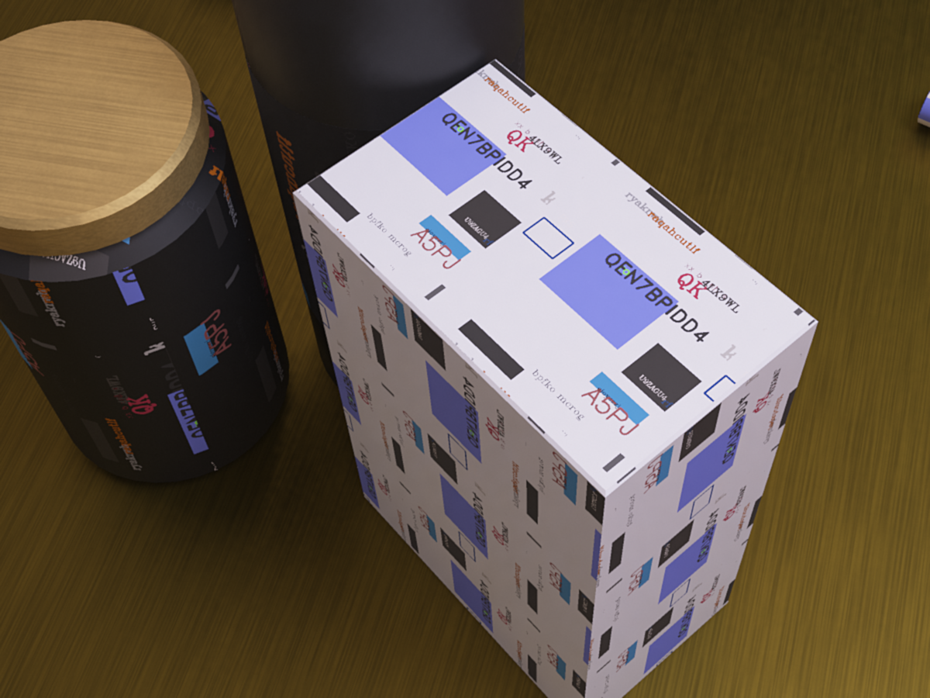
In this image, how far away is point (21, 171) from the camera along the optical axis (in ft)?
1.152

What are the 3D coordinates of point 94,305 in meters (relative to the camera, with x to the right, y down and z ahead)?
(-0.101, -0.012, 0.367)

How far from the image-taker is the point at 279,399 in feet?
1.526

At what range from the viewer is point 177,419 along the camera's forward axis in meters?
0.424

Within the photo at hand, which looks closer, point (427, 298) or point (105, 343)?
point (427, 298)

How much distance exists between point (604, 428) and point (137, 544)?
0.224 meters

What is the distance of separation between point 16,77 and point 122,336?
3.01 inches

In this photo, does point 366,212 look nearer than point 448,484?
Yes

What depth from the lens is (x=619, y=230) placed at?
30.8 cm

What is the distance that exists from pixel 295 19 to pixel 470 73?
0.047 metres

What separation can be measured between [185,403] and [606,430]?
7.11 inches

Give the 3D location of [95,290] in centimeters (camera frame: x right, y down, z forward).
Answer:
(-9.9, -1.6, 36.1)

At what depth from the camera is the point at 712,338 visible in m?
0.291

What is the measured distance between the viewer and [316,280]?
1.137ft

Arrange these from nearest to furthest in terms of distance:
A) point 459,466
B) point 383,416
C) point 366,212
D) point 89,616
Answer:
point 366,212, point 459,466, point 383,416, point 89,616

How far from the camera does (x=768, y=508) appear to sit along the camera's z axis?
0.447 metres

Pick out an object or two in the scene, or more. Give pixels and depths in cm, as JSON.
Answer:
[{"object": "box", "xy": [549, 378], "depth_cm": 28.8}]

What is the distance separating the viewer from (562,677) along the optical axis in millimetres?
387
